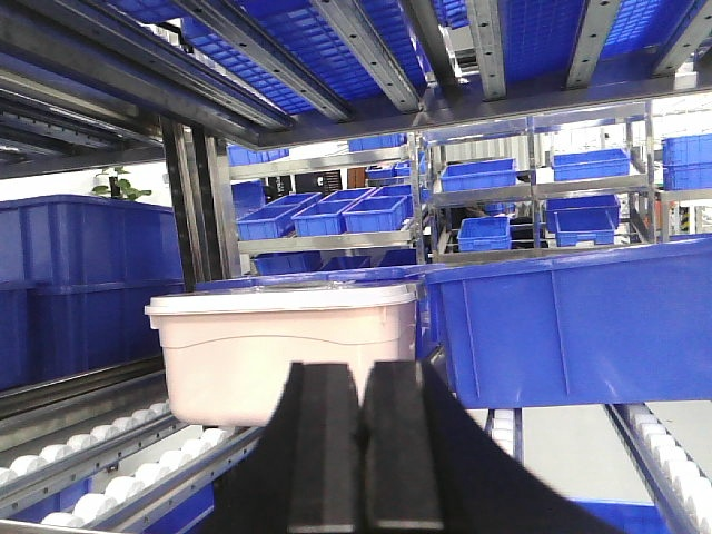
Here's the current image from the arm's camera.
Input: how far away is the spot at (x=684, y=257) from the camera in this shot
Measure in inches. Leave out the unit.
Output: 22.4
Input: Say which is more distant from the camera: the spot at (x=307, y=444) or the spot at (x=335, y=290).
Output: spot at (x=335, y=290)
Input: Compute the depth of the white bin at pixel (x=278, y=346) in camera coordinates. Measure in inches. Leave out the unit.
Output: 23.3
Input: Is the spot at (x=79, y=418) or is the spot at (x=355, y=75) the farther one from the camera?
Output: spot at (x=355, y=75)
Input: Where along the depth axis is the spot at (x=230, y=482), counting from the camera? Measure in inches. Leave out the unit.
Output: 3.3
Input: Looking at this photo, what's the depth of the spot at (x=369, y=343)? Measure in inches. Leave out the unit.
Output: 22.8
